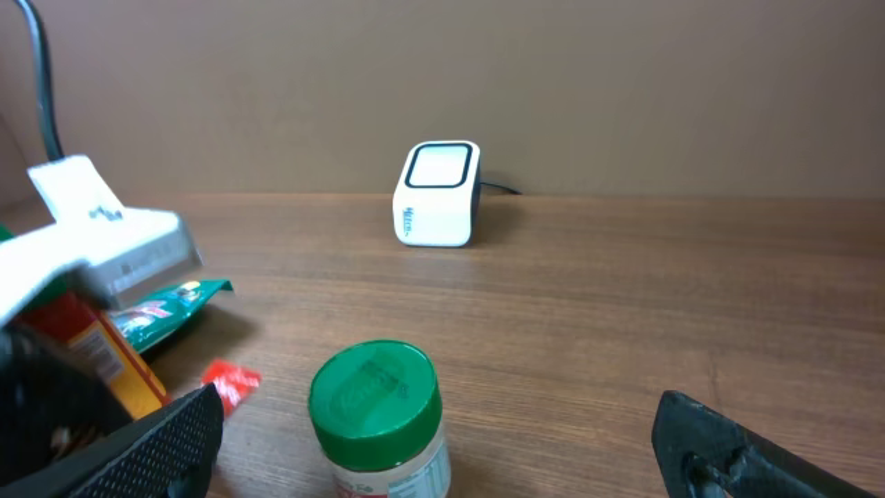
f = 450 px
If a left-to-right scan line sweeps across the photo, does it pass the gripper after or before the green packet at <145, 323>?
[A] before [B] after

B

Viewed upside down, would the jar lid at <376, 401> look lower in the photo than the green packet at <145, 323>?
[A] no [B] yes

A

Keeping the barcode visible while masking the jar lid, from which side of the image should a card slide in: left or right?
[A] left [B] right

B

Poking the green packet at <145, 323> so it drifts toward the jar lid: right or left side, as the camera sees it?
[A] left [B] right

A

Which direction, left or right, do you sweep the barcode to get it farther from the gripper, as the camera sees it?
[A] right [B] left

B

